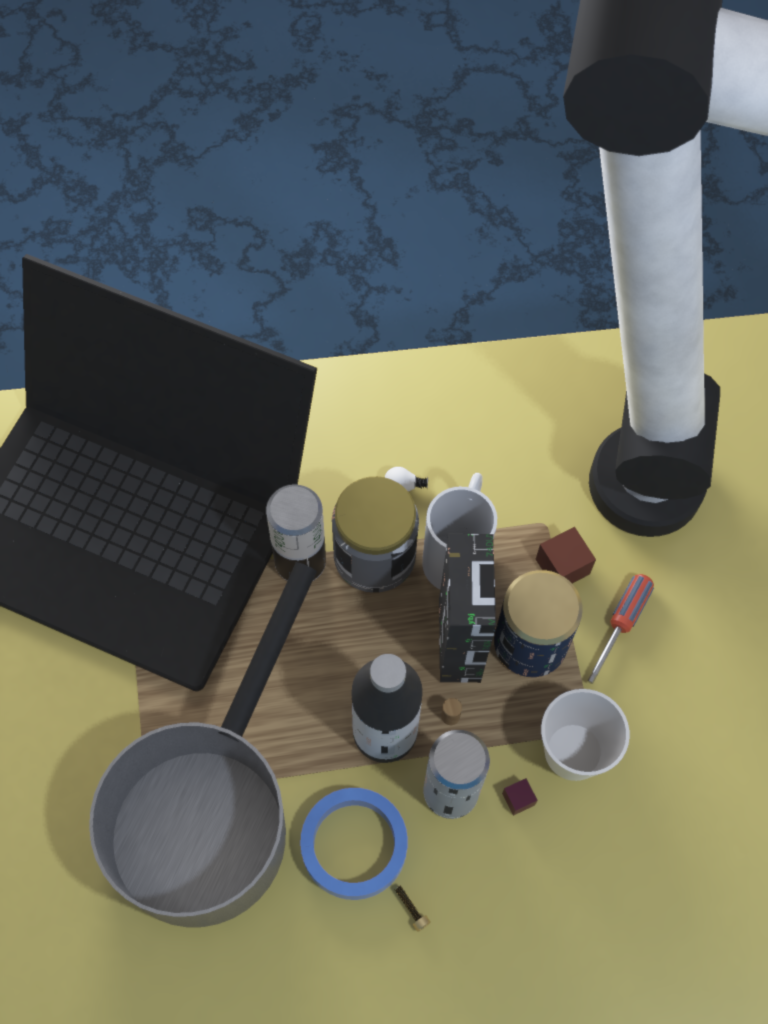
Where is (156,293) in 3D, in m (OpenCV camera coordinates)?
(-0.386, -0.371, 2.293)

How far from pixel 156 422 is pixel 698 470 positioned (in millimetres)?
545

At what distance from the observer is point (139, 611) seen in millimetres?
1353

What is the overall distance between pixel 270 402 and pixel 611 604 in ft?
1.319

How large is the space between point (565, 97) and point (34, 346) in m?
0.713

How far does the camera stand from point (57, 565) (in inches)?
54.03

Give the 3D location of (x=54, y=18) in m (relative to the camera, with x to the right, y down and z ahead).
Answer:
(-0.619, -0.928, 2.538)

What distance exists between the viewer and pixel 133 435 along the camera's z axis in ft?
4.634

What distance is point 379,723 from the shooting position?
3.873 feet

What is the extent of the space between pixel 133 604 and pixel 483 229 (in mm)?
1233

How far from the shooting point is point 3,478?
1.411m

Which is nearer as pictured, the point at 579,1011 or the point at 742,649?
the point at 579,1011

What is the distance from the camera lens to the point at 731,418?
1.466 meters

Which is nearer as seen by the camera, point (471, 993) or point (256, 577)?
point (471, 993)

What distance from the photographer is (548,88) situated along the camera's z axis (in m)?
2.484

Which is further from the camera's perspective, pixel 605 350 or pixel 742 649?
pixel 605 350

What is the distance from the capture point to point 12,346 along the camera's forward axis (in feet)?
7.371

